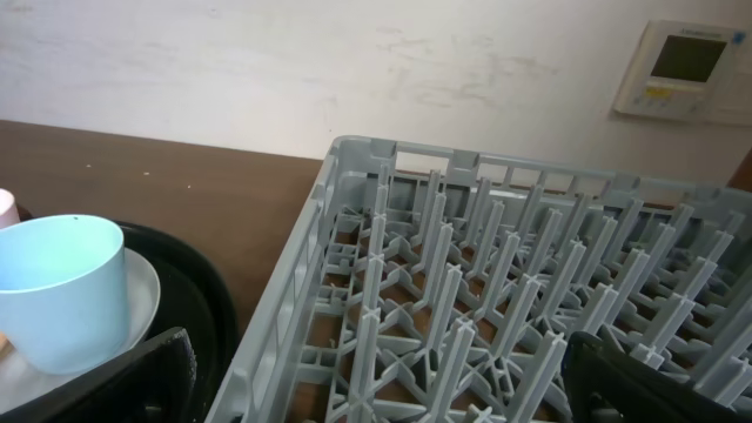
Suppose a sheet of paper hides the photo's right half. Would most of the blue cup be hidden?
No
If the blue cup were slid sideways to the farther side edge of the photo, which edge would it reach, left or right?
Right
